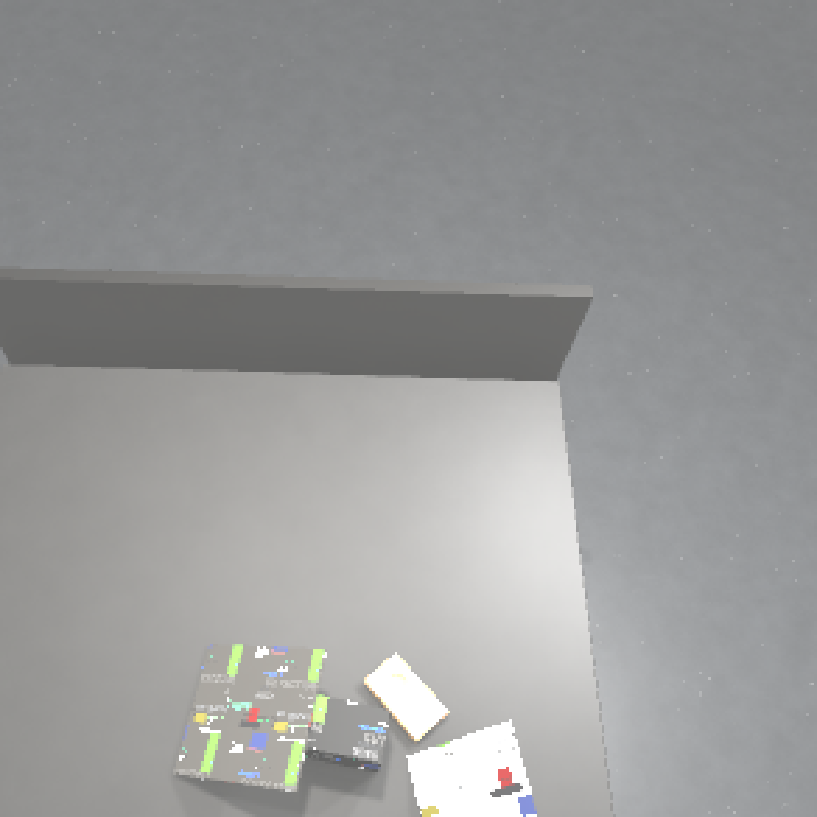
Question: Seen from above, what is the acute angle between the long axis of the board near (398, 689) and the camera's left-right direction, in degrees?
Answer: 47°.

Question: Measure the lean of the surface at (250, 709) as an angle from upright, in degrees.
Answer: 61°.

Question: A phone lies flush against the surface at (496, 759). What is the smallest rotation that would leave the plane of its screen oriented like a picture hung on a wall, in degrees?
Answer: 42°.

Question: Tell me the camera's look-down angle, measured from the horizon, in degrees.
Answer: 56°.

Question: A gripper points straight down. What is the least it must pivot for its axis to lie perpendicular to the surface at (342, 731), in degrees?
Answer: 0°.

